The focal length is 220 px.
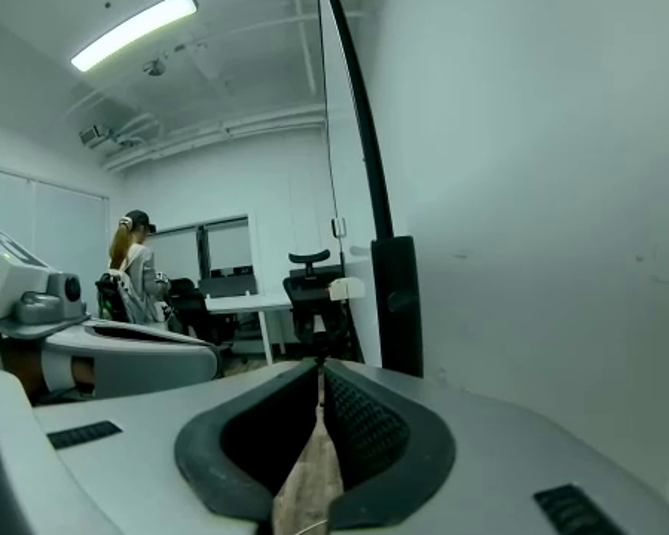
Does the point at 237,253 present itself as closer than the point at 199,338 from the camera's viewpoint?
No

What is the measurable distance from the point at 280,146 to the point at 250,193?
733mm

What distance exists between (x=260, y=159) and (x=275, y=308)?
1.897m

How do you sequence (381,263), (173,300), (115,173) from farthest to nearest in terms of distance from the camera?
(115,173), (173,300), (381,263)

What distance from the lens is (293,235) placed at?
2.659m

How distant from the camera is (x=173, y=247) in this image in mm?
2763

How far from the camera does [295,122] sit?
2.393 metres

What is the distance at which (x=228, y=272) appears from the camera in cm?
278.4

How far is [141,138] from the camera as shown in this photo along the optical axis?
7.333 feet

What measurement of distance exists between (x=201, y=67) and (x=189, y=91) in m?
0.532

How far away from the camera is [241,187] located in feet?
8.658

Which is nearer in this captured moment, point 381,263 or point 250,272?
point 381,263

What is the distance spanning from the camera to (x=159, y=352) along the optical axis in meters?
0.109

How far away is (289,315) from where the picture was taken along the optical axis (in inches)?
105.71

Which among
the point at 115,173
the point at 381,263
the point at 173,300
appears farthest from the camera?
the point at 115,173

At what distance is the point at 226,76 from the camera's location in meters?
2.045

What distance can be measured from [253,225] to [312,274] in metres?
1.345

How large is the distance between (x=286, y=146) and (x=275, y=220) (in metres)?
0.988

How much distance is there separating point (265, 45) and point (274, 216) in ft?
6.704

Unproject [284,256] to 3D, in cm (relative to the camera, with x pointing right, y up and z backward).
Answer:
(-60.3, 13.2, -267.8)

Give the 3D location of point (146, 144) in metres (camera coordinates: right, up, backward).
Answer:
(-2.564, 1.641, -2.213)

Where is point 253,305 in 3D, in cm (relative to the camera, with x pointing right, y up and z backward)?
(-79.2, -38.2, -212.4)

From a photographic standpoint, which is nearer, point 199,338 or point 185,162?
point 199,338
